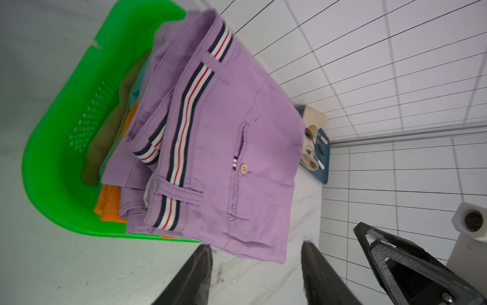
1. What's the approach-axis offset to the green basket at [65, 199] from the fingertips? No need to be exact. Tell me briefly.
Something like 6cm.
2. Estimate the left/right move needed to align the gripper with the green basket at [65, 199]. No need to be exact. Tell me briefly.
My estimate is 16cm left.
